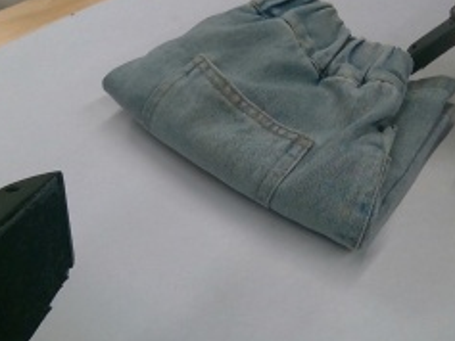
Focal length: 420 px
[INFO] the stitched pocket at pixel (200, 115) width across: 4.9 centimetres
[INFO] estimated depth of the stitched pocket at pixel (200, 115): 24.9 centimetres
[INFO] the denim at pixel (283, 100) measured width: 17.6 centimetres
